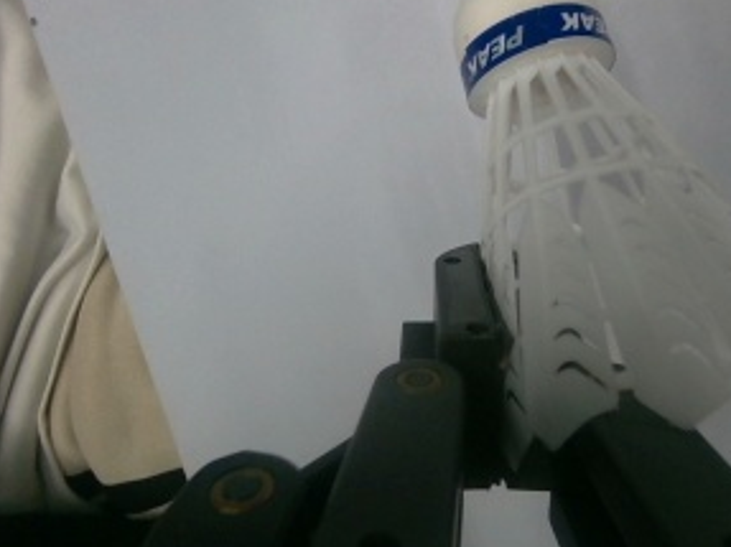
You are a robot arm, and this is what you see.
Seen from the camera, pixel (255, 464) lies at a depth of 6.3 cm.
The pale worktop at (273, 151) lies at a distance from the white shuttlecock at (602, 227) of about 12.4 cm.
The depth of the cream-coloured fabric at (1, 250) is 23.1 cm.
